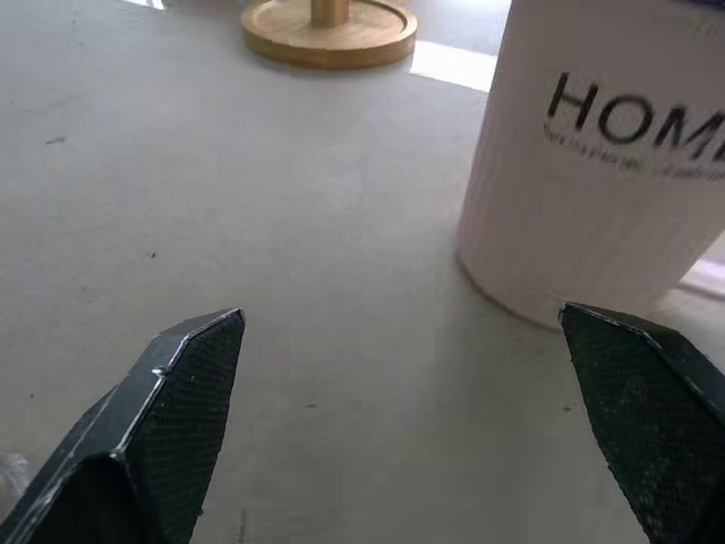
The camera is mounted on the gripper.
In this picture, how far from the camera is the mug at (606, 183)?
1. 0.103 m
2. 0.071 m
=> 1
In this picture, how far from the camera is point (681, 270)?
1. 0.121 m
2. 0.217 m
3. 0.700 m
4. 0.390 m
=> 1
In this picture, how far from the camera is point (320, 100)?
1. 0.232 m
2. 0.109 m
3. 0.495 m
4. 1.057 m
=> 1
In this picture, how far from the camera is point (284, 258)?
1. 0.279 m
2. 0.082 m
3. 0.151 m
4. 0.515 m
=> 3
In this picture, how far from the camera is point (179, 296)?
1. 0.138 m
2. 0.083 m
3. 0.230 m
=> 1
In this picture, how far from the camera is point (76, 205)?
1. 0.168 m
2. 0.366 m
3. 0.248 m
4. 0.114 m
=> 1
